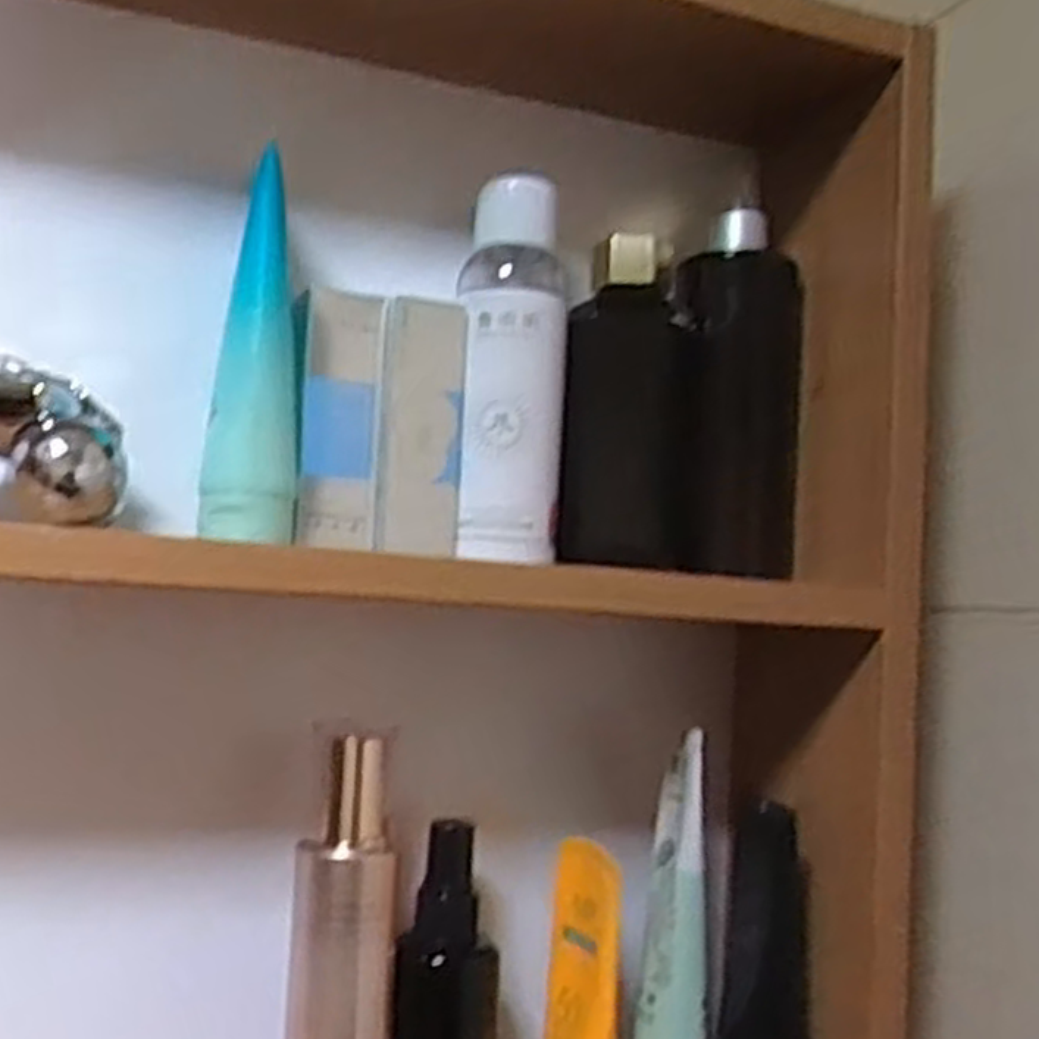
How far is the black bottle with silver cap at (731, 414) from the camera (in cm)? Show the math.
Endpoints: (740, 205), (740, 576)
Real size ≈ 17.2 cm
Apparent size = 576 − 205 = 371 px
Focal length ≈ 1120 px
Distance = focal length × real size / apparent size = 1120 × 17.2 / 371 = 51.9 cm
